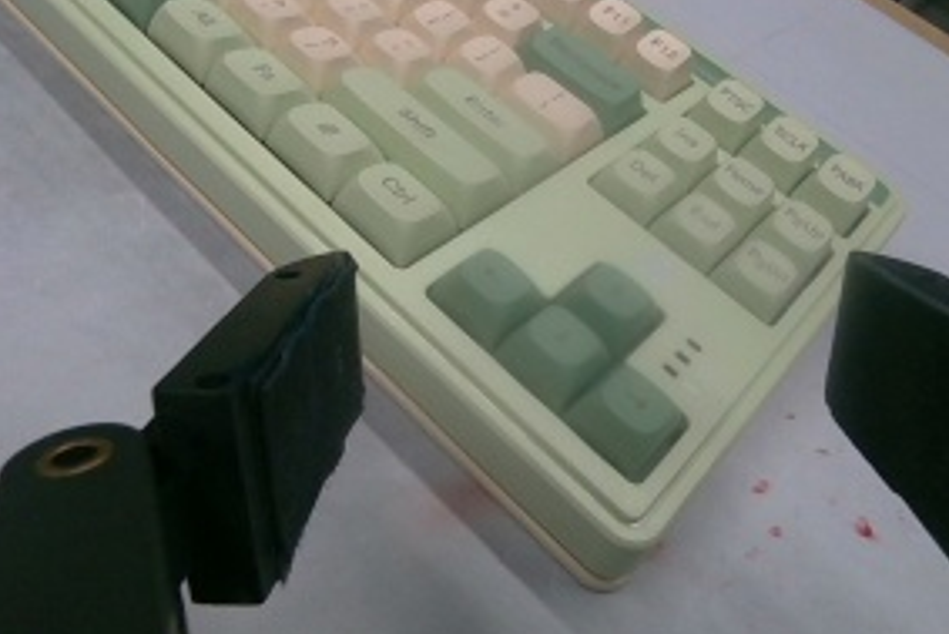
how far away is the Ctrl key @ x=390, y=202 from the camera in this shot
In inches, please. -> ~6.1 inches
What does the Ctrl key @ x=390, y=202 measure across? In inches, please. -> ~0.9 inches
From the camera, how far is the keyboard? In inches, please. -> ~7.1 inches
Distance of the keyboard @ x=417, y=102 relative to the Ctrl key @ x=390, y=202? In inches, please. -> ~1.4 inches
